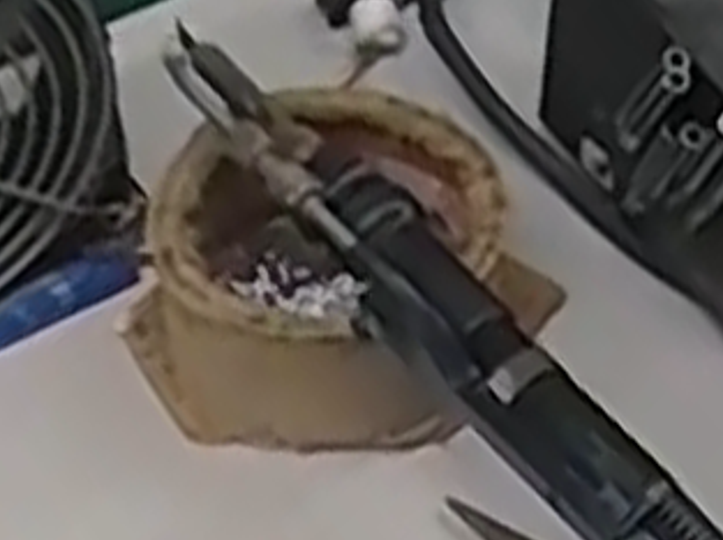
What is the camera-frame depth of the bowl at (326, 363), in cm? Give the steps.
Edges: (132, 305), (563, 305)
Real size across the line of sight ≈ 10.6 cm
Apparent size = 563 − 132 = 431 px
Focal length ≈ 1830 px
Depth = focal length × real size / apparent size = 1830 × 10.6 / 431 = 45.0 cm
